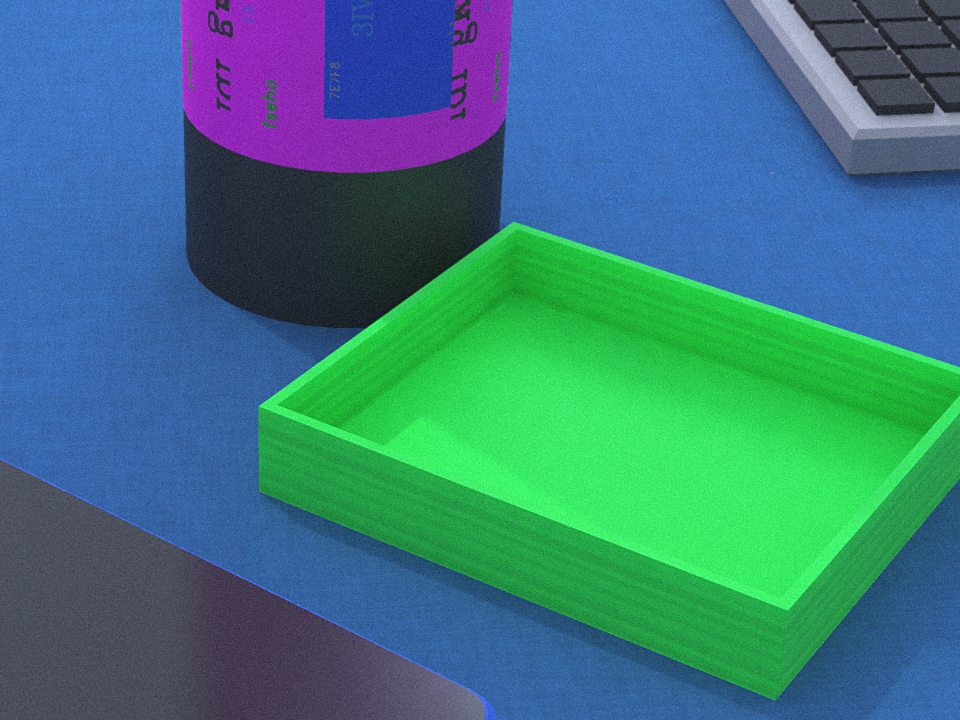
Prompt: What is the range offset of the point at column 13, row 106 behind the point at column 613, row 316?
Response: 0.096 m

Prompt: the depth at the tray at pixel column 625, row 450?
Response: 0.505 m

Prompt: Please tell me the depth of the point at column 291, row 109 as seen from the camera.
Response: 0.522 m

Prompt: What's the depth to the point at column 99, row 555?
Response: 0.455 m

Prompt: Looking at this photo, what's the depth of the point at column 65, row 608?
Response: 0.440 m

